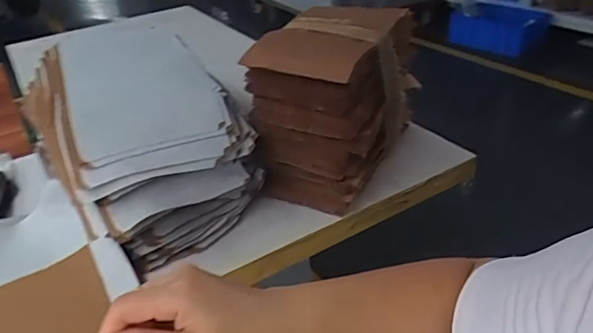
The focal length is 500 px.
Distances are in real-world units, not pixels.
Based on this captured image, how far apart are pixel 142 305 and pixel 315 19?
0.436 metres

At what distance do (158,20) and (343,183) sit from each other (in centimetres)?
92.6

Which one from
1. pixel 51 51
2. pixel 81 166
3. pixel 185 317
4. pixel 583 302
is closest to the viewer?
pixel 583 302

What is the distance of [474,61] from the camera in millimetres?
2532

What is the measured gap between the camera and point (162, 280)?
32.1 centimetres

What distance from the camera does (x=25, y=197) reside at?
77.0 centimetres

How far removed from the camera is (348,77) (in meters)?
0.527

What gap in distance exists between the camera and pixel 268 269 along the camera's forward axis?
1.962 ft

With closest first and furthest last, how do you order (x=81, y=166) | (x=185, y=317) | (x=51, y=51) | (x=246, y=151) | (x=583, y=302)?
(x=583, y=302), (x=185, y=317), (x=81, y=166), (x=246, y=151), (x=51, y=51)

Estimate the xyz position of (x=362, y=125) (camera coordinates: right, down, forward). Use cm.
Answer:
(7.5, -4.7, 57.0)

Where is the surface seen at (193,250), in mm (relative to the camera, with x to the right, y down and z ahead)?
(-122, 100, 592)

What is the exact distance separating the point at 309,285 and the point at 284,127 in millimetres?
254

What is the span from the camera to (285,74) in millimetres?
562

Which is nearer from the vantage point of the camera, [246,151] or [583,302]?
[583,302]

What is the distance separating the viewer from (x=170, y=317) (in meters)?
0.309

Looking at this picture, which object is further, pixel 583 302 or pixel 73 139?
pixel 73 139

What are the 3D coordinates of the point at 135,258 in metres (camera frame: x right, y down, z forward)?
(-0.186, 0.107, 0.578)

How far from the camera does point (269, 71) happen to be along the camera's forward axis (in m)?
0.567

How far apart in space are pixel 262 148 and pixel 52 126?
0.240 m

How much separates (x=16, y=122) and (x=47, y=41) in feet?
1.568

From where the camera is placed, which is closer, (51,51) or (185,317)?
(185,317)

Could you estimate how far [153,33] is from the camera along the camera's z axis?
85.9 cm

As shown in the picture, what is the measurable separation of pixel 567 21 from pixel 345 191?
226.1 centimetres
